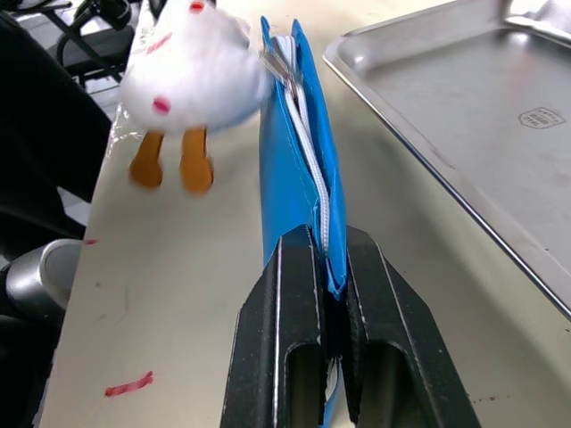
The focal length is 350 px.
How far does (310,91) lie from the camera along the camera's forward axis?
12.2 cm

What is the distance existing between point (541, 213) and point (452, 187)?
1.62 inches

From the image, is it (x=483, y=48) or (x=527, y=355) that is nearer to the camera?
(x=527, y=355)

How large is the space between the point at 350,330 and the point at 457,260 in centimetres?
10.9

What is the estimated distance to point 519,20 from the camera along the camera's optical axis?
0.298 meters

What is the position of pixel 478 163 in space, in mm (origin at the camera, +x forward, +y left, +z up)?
(187, -107, 25)

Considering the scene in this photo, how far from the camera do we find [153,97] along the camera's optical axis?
0.152 metres

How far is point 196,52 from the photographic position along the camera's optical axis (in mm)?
147

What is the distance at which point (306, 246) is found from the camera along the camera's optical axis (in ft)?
0.250

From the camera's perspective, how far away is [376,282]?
6.7cm

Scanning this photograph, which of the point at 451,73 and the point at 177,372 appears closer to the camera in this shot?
the point at 177,372

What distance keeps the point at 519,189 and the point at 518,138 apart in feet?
0.149

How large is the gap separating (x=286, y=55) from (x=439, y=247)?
10.8cm

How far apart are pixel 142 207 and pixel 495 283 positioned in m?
0.194

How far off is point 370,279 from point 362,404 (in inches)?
0.88

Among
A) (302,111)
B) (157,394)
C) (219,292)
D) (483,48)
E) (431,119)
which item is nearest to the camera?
(302,111)

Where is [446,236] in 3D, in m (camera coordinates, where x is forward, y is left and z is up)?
(0.161, -0.077, -0.012)

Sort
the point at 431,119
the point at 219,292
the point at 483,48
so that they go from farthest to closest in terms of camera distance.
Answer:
the point at 483,48, the point at 431,119, the point at 219,292

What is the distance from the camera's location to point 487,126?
210 mm

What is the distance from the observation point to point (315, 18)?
1.292 feet

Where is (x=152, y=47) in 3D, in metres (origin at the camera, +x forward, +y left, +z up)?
(0.154, 0.058, 0.072)

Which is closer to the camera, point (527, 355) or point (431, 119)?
point (527, 355)

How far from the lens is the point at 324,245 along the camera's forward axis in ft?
0.247
